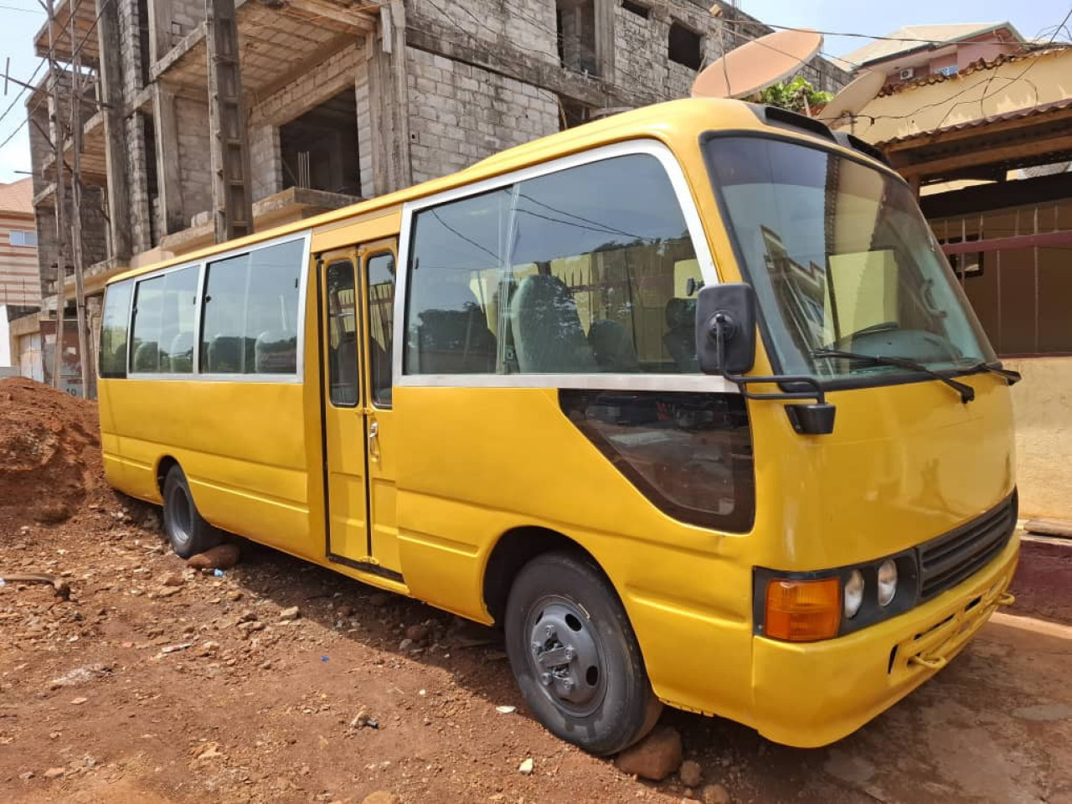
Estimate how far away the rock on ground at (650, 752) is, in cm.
299.2
